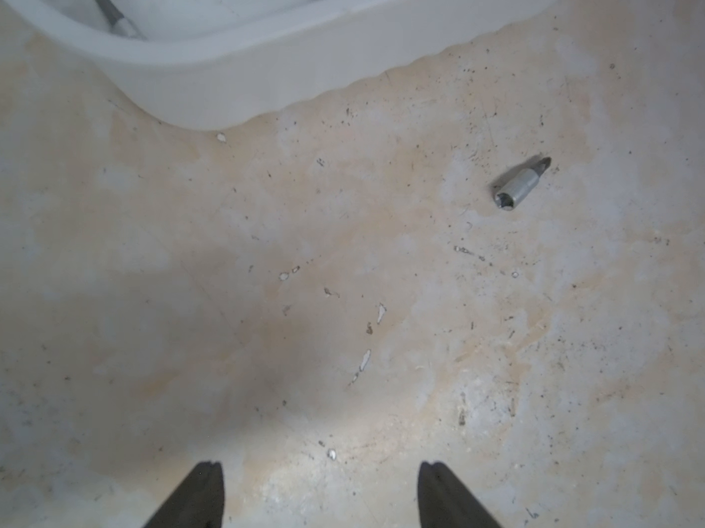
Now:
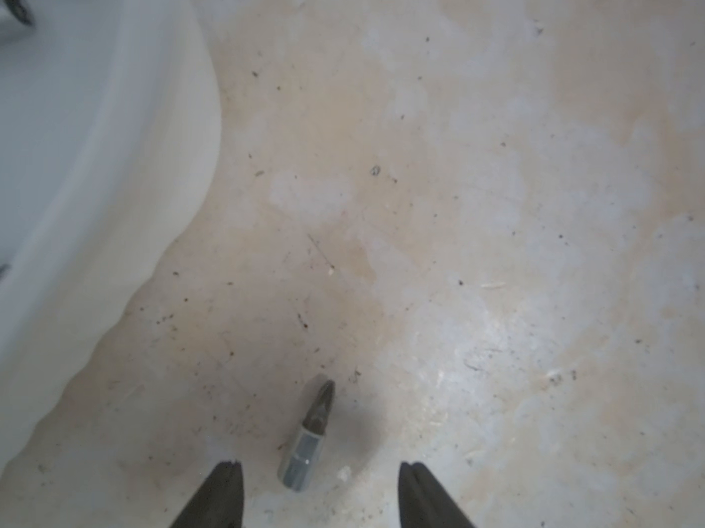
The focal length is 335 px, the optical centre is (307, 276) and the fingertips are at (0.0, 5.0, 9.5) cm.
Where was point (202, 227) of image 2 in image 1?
[514, 35]
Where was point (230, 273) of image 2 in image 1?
[516, 69]
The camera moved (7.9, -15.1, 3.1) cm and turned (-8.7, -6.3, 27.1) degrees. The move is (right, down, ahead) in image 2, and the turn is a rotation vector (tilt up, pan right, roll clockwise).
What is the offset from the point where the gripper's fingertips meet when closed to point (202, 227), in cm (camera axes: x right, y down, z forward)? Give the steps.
Match in image 1: (514, 35)
Lens distortion: small
Without the rotation = (514, 35) rotated by (8.7, 6.3, -27.1) degrees = (425, -170)
Disparity in y = -170 - 227 = -397 px
Pixels from centre = -170 - 276 = -446 px
Depth = (focal length × move down - pixels from centre × move ahead) / disparity = (335 × (-15.1) - (-446) × 3.1) / (-397) = (-5058.5 - (-1382.6)) / (-397) = -3675.9 / (-397) = 9.3 cm
Right of the camera = (x - centre x) × depth / focal length = (202 - 307) × 9.3 / 335 = -2.9 cm
Down from the camera = (y - centre y) × depth / focal length = (227 - 276) × 9.3 / 335 = -1.4 cm
From the fingertips = (right, down, depth) - fingertips = (-2.9, -1.4, 9.3) - (0.0, 5.0, 9.5) = (-2.9, -6.4, -0.2) cm
If I closed now, would that point be between the fingertips? no
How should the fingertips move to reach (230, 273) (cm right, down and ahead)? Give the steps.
Match in image 1: (516, 69)
Lens distortion: small
Without the rotation = (516, 69) rotated by (8.7, 6.3, -27.1) degrees = (445, -129)
Disparity in y = -129 - 273 = -402 px
Pixels from centre = -129 - 276 = -405 px
Depth = (focal length × move down - pixels from centre × move ahead) / disparity = (335 × (-15.1) - (-405) × 3.1) / (-402) = (-5058.5 - (-1255.5)) / (-402) = -3803 / (-402) = 9.5 cm
Right of the camera = (x - centre x) × depth / focal length = (230 - 307) × 9.5 / 335 = -2.2 cm
Down from the camera = (y - centre y) × depth / focal length = (273 - 276) × 9.5 / 335 = -0.1 cm
From the fingertips = (right, down, depth) - fingertips = (-2.2, -0.1, 9.5) - (0.0, 5.0, 9.5) = (-2.2, -5.1, 0.0) cm
If I closed now, would that point be between the fingertips? no
